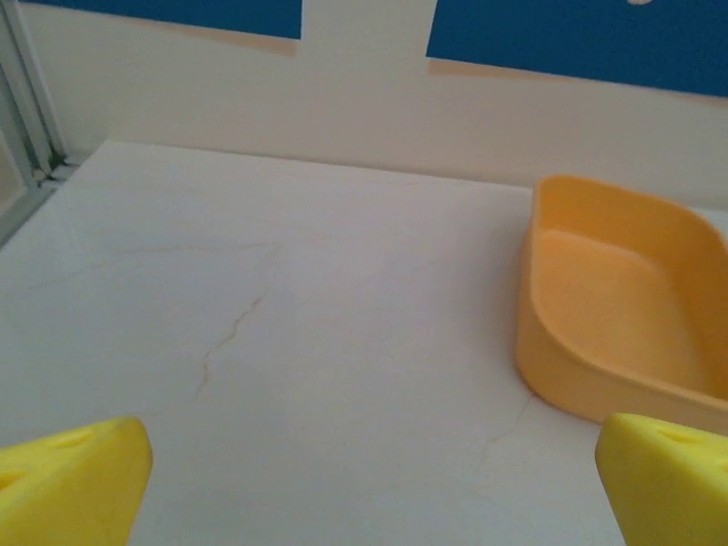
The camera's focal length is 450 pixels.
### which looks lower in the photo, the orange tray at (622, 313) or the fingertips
The fingertips.

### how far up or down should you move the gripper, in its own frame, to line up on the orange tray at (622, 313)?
Down 12.4cm.

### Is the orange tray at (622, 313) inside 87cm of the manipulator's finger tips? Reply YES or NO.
YES.

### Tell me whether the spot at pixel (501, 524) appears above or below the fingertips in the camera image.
Below.

